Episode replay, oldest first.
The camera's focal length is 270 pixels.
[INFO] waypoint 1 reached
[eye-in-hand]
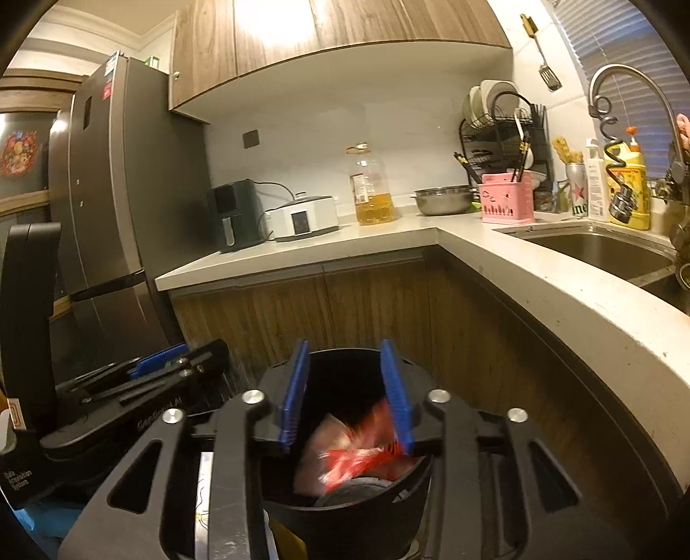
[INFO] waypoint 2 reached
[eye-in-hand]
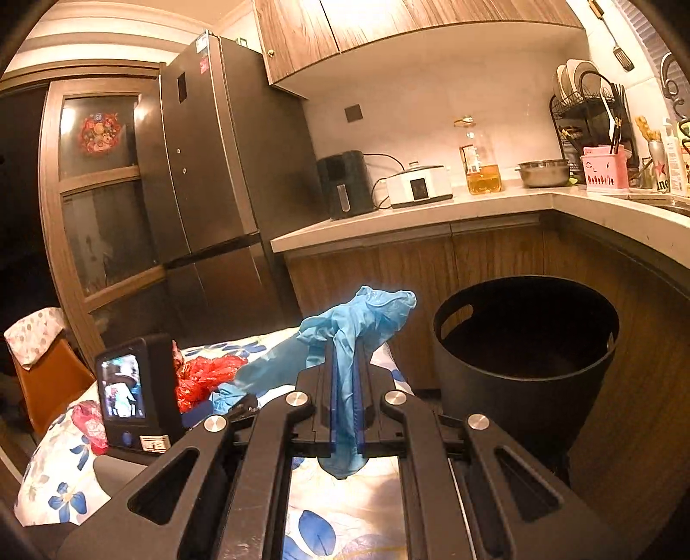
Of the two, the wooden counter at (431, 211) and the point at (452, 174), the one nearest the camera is the wooden counter at (431, 211).
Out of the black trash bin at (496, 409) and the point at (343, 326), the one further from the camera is the black trash bin at (496, 409).
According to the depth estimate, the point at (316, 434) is 0.068 m from the camera.
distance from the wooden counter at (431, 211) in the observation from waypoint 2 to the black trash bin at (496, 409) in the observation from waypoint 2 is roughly 0.651 m
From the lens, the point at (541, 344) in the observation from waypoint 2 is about 0.310 m away.
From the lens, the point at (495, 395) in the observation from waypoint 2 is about 0.173 m away.
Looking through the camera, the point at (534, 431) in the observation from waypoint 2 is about 0.161 m away.
